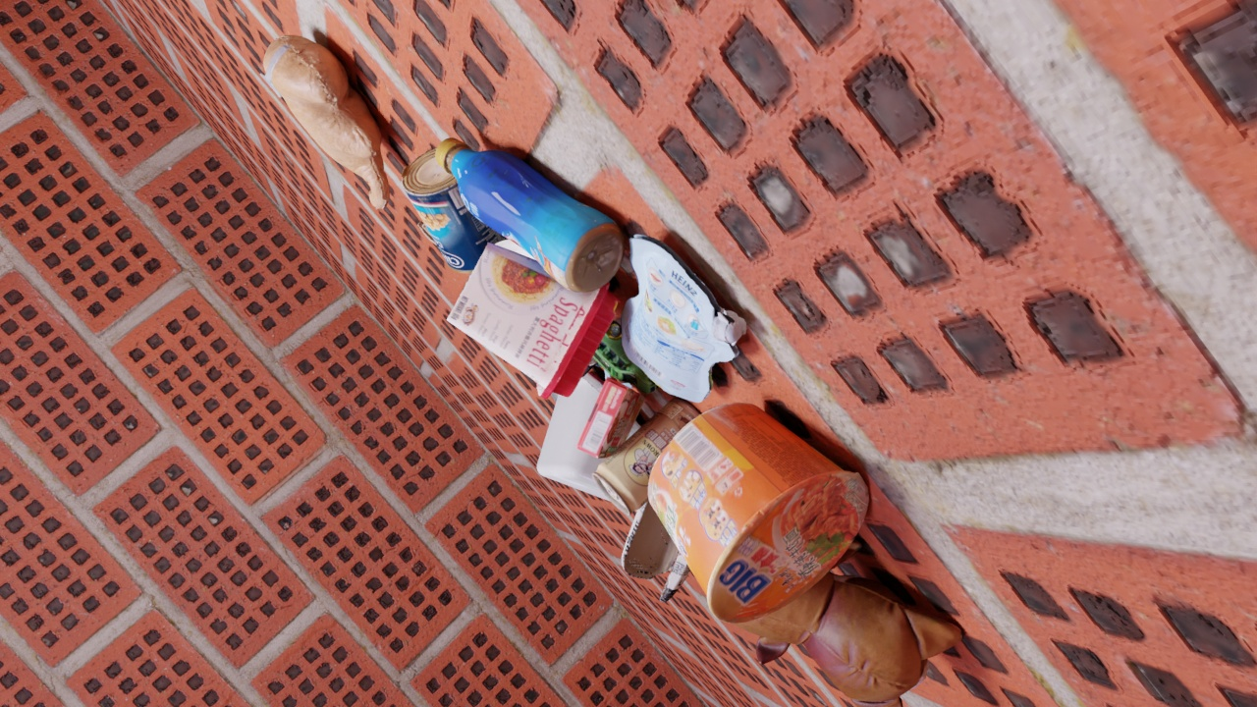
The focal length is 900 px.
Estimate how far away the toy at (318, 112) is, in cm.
107.1
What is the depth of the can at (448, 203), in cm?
91.4
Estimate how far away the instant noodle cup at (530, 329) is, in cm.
79.8
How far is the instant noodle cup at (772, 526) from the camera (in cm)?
70.6
